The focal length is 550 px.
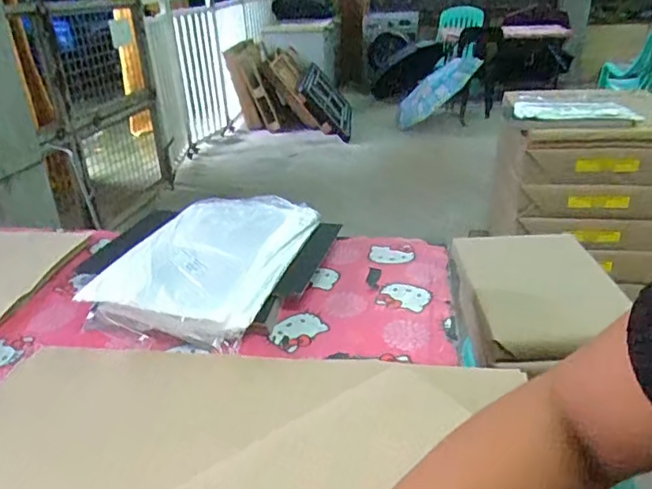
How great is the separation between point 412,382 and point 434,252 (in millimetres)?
442

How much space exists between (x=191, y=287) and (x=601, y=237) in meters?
1.645

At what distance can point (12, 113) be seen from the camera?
1.893 meters

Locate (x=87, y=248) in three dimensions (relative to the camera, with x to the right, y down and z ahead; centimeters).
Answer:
(-44.7, 0.7, 103.6)

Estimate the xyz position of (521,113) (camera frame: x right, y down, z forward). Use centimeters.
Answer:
(72.1, -48.4, 204.2)

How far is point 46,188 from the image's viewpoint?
209.7cm

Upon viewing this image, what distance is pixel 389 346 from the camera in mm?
712

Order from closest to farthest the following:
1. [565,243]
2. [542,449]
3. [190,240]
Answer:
[542,449]
[190,240]
[565,243]

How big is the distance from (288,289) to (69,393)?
318 millimetres

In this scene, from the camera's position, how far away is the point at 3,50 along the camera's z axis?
1.823 metres

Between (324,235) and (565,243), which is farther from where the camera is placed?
(565,243)

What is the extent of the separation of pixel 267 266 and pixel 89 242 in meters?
0.428

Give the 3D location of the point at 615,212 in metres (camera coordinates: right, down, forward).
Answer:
(0.977, -0.108, 1.871)

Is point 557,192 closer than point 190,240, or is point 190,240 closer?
point 190,240

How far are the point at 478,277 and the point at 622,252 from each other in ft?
3.635

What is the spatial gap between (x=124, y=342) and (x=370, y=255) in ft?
1.386

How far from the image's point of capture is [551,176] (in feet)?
6.494

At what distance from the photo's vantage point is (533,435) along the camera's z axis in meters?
0.300

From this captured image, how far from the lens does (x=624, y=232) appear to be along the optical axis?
1917 mm

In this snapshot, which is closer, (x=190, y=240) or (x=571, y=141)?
(x=190, y=240)

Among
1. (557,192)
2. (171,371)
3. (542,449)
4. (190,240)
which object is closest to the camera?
(542,449)

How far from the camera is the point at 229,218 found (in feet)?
3.105

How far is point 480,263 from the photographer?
112.8 cm
